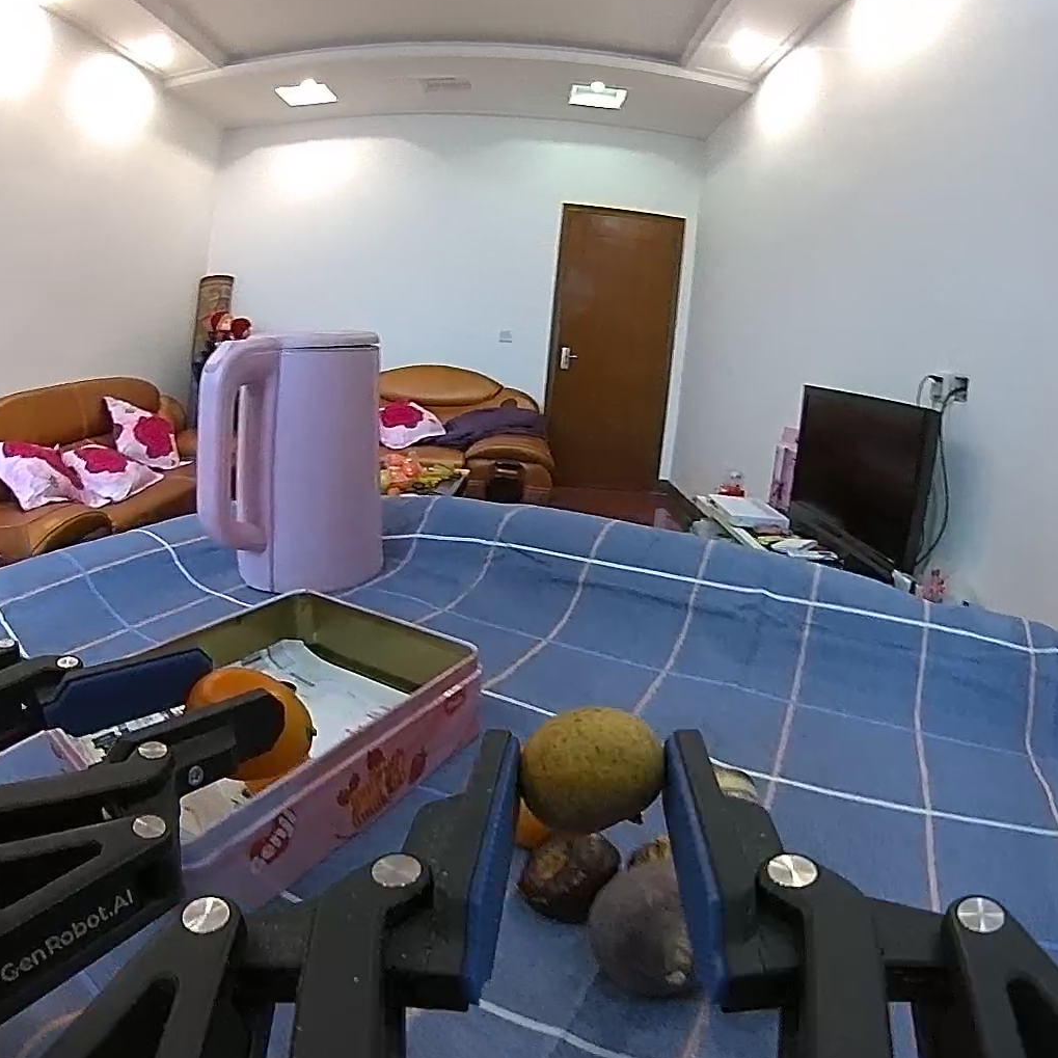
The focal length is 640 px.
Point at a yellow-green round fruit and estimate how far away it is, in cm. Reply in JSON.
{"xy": [592, 765], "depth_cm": 10.8}
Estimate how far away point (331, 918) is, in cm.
6.6
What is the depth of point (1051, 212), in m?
1.003
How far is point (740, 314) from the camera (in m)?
3.156
